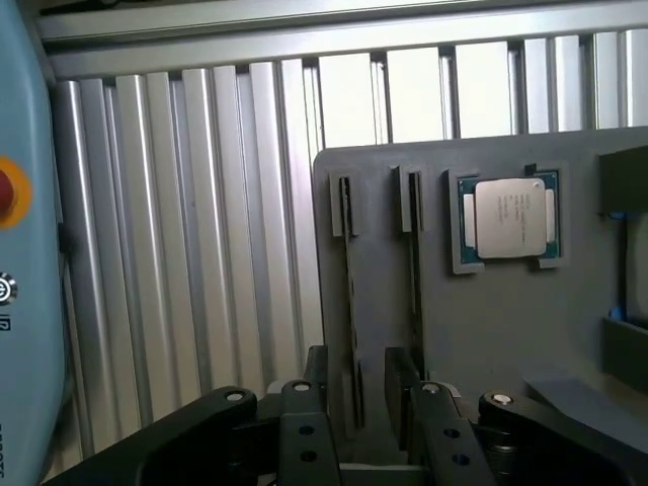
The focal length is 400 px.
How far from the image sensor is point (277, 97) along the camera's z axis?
9.24 inches

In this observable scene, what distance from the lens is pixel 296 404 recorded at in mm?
100

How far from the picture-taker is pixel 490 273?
229 millimetres

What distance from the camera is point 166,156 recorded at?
0.238 metres

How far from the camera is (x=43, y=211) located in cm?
20.2

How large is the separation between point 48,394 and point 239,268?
0.120m

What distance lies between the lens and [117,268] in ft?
0.798

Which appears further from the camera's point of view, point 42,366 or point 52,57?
point 52,57

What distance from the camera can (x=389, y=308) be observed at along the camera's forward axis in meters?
0.232

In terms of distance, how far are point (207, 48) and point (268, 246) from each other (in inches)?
4.82

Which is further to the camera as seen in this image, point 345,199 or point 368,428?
point 368,428

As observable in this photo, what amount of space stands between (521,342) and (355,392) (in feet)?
0.332

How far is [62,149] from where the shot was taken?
23.8 centimetres

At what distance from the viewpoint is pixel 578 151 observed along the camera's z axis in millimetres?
223

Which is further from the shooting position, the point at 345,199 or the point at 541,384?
the point at 541,384

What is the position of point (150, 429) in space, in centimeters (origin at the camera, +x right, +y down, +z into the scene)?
(-3.8, 4.0, 8.7)

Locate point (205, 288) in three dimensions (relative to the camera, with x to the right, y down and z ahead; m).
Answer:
(-0.072, 0.025, 0.242)

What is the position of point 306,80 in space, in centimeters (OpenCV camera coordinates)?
(-1.0, -9.9, 23.5)

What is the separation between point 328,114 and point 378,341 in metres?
0.136

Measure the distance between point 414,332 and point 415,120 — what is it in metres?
0.123

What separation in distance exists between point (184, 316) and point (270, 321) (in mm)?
53
